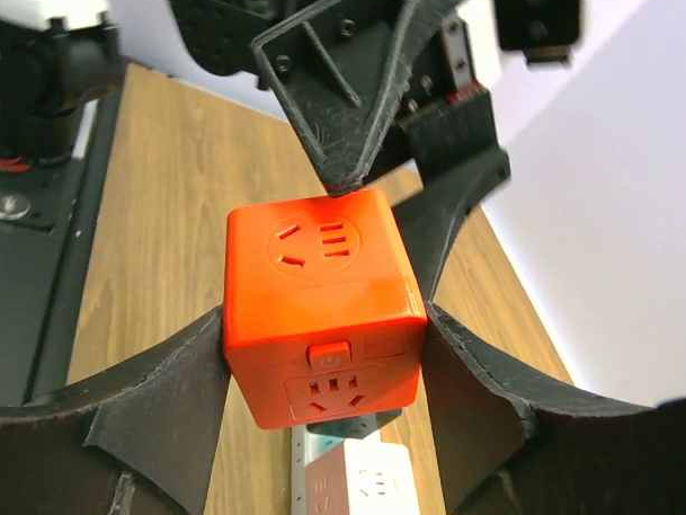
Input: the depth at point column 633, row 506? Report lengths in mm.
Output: ~42mm
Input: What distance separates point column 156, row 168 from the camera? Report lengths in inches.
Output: ~19.9in
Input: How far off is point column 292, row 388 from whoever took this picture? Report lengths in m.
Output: ~0.140m
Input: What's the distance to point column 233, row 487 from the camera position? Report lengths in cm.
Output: ~34.2cm
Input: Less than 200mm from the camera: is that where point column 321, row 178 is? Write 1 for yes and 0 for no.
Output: 1
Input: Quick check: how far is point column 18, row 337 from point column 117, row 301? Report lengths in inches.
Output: ~3.0in
